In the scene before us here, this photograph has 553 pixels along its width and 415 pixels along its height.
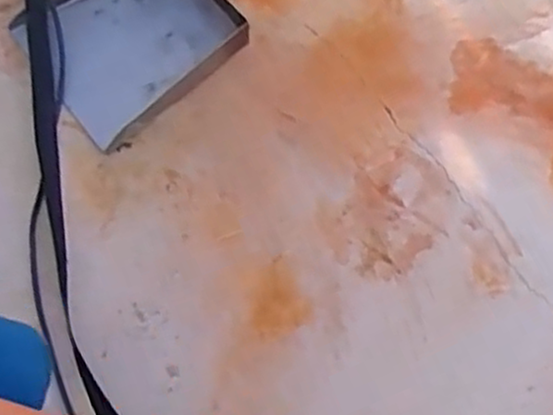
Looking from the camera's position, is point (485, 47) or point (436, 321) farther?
point (485, 47)

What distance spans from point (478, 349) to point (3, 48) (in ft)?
2.251

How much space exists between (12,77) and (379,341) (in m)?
0.557

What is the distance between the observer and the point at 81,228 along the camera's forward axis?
0.883 meters

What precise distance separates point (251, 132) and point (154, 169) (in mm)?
128

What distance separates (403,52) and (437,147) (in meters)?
0.139

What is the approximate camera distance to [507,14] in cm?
99.3

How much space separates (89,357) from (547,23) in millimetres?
730

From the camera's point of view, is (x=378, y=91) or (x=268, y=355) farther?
(x=378, y=91)

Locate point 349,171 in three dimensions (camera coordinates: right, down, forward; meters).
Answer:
(0.090, -0.045, 0.915)

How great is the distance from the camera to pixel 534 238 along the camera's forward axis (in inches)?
35.69

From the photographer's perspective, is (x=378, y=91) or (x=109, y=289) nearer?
(x=109, y=289)

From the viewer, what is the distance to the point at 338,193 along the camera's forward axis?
2.984 ft

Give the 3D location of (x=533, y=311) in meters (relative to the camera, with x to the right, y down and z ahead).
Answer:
(0.305, 0.123, 0.881)

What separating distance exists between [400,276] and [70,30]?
510 mm

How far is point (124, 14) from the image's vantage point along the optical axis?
95.0cm

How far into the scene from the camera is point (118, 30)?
0.937m

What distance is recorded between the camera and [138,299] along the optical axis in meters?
0.852

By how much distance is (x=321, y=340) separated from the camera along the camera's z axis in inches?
33.88

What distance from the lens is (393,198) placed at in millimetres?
908

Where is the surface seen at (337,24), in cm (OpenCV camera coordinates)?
(8.2, -24.3, 96.9)
